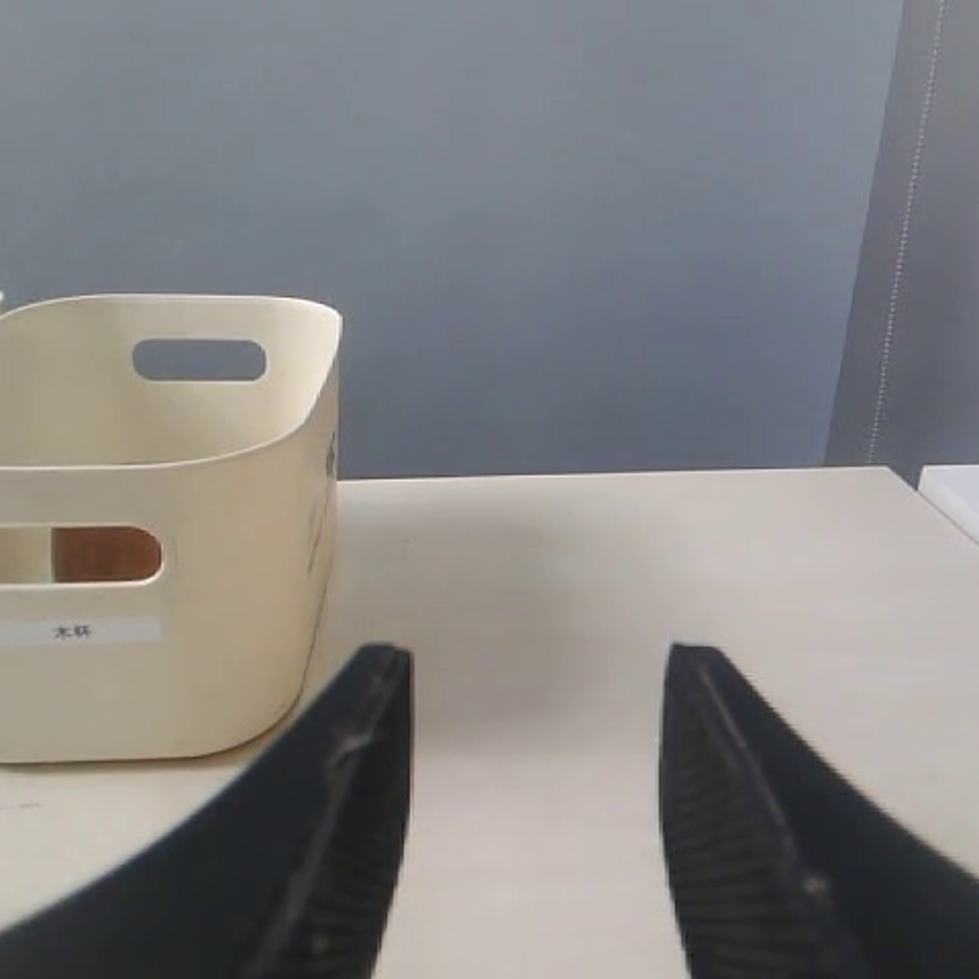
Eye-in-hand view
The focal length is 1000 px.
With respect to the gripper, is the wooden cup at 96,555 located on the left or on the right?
left
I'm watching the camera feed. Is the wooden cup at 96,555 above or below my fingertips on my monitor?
above
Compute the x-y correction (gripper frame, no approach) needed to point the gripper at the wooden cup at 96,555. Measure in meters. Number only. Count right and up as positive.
[-0.218, -0.154]
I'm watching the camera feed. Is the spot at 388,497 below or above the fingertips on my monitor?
above
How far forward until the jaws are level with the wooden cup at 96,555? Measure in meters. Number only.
0.353
